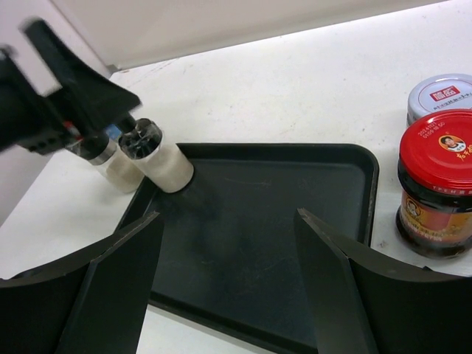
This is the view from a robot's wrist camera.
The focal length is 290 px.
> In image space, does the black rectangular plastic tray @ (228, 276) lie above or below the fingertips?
Below.
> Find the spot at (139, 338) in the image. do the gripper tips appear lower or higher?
Higher.
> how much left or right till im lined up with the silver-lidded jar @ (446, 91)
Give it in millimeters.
Right: 192mm.
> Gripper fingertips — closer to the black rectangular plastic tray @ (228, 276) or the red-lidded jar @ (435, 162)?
The red-lidded jar.
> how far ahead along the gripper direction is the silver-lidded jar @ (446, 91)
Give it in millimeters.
Around 141mm.
